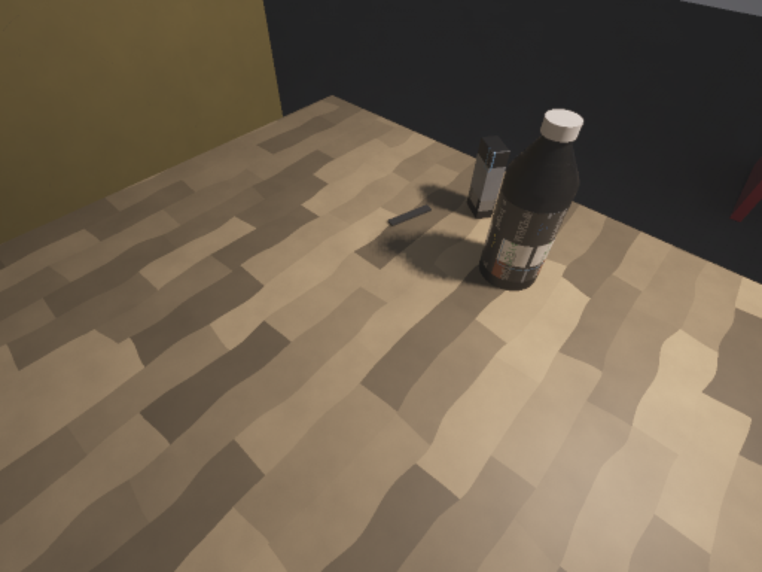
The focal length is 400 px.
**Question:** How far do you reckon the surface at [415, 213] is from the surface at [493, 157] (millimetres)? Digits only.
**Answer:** 118

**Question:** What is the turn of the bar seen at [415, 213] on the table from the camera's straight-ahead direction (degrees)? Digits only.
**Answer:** 57

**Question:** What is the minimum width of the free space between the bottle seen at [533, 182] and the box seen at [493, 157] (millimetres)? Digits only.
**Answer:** 57

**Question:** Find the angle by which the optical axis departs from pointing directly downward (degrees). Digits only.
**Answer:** 41

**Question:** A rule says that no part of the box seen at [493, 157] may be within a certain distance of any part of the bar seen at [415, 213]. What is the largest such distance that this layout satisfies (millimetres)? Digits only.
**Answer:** 51

